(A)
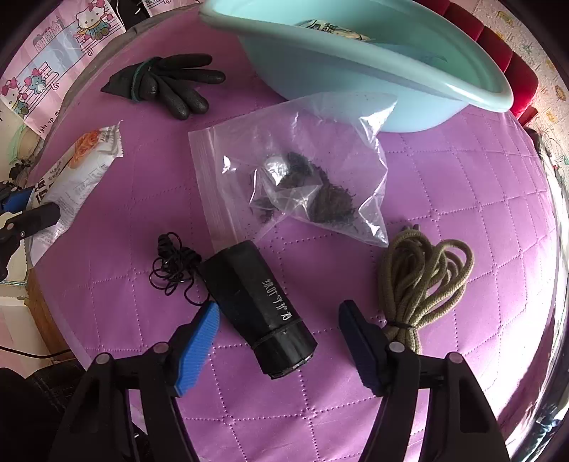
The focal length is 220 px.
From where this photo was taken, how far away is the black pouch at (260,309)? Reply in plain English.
The camera is separated from the black pouch at (260,309) by 0.111 m.
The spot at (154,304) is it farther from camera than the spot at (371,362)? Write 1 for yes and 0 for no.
1
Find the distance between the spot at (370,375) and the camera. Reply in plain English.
The spot at (370,375) has a depth from the camera of 0.068 m.
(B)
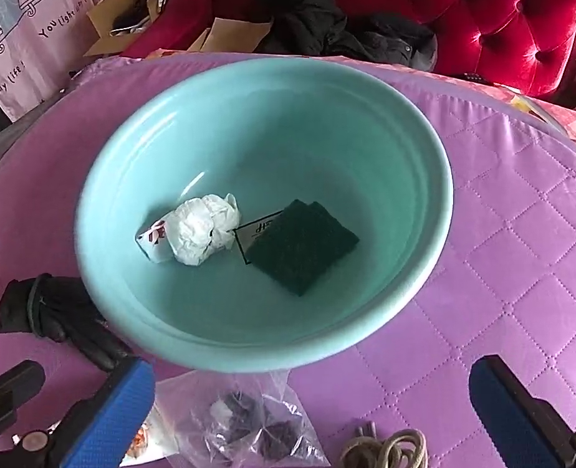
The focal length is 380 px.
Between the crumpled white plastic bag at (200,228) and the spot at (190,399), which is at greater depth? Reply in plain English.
Looking at the crumpled white plastic bag at (200,228) and the spot at (190,399), the one further back is the crumpled white plastic bag at (200,228).
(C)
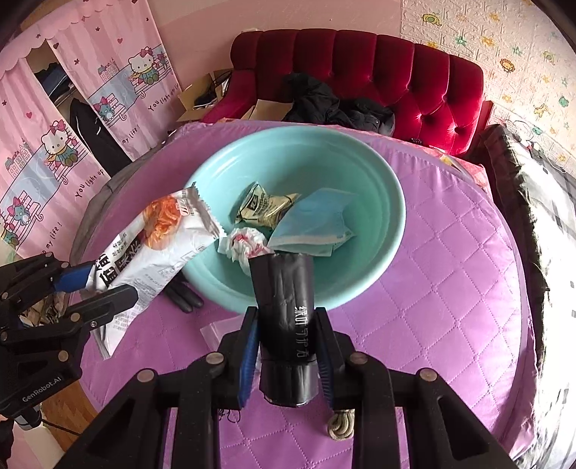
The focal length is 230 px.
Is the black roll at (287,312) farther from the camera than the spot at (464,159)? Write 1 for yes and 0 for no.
0
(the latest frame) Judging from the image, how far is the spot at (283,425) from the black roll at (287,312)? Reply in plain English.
Measured point to point, the spot at (283,425) and the black roll at (287,312) are 0.209 m apart.
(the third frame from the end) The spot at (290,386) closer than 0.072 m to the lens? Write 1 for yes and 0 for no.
0
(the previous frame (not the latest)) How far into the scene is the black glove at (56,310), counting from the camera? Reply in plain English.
From where the picture was taken, the black glove at (56,310) is about 0.289 m away.
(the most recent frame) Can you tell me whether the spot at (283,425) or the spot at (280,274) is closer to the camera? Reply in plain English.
Of the spot at (283,425) and the spot at (280,274), the shallower in depth is the spot at (280,274).
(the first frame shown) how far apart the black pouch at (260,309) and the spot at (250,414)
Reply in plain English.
The estimated distance from the spot at (250,414) to the black pouch at (260,309) is 0.088 m.
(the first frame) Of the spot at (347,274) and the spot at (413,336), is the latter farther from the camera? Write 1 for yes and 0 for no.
0
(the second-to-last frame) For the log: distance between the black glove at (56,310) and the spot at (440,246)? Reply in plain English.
The distance separating the black glove at (56,310) and the spot at (440,246) is roughly 0.309 m.
